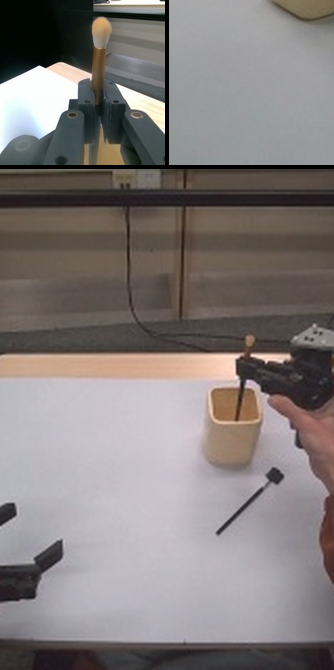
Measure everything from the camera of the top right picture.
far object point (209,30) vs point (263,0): Point (263,0).
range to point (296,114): 281mm.
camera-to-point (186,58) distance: 320mm.
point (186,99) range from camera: 278mm.
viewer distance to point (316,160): 246mm.
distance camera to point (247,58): 333mm.
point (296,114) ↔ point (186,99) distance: 86mm.
